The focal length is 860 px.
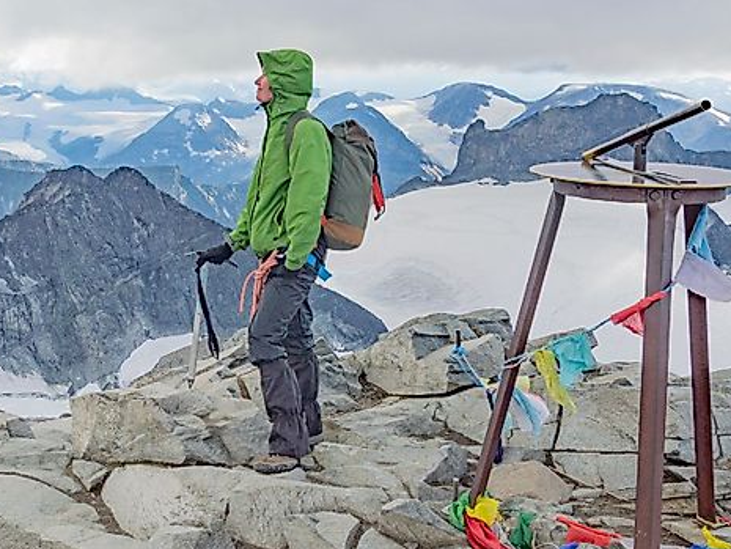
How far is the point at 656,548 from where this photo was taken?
5.92 metres

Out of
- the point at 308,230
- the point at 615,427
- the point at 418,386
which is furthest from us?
the point at 418,386

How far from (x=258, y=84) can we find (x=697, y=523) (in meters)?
5.28

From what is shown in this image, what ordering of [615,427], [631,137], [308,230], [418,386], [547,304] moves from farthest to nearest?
[547,304] → [418,386] → [615,427] → [308,230] → [631,137]

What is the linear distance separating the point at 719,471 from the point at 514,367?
3.56m

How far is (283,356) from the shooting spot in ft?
25.1

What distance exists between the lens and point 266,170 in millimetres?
7443

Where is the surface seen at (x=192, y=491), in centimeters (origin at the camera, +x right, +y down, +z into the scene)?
(-149, 186, 738)

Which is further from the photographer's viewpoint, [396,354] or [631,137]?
[396,354]

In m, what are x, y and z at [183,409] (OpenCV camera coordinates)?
(-1.95, 1.45, 9.15)

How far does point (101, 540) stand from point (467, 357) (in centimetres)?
670

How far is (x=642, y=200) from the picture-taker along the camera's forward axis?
584 cm

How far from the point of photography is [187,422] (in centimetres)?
865

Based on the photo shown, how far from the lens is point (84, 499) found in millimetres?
7855

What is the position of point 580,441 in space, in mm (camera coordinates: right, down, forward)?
(2355, 1837, 10001)

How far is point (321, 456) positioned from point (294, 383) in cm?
107

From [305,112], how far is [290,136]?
28 cm

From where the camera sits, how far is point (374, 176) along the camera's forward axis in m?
7.89

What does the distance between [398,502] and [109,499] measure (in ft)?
9.14

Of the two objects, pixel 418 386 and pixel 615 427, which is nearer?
pixel 615 427

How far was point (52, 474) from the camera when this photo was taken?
27.6ft

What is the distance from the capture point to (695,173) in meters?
6.53

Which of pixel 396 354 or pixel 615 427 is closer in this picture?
pixel 615 427
